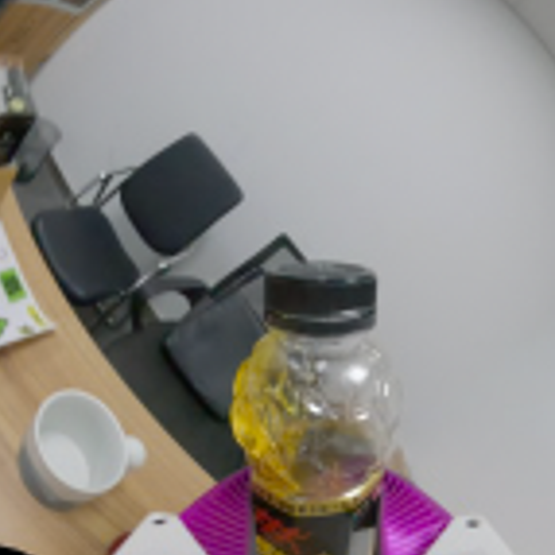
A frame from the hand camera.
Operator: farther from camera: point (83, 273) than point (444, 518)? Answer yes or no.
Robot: Yes.
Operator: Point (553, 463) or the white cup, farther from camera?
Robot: point (553, 463)
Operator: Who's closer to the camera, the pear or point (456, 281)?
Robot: Not in view.
